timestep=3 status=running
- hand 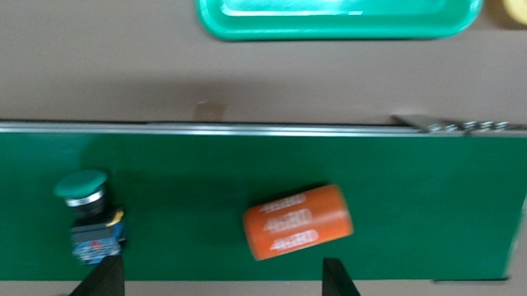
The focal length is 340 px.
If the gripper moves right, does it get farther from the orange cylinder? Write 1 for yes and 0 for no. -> 0
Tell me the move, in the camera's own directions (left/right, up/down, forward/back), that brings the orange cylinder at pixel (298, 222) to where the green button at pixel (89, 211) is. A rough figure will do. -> 18 centimeters to the left, 1 centimeter up, 1 centimeter forward
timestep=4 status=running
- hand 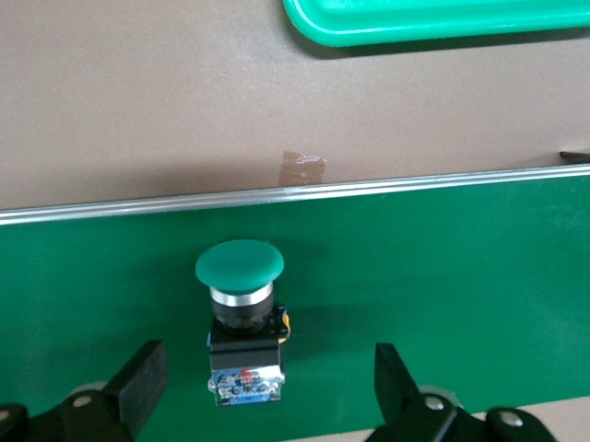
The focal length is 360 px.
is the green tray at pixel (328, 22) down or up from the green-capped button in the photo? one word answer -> Up
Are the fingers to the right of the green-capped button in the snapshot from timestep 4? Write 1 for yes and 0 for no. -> 1
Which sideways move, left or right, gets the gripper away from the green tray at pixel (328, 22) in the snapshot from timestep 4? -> Left
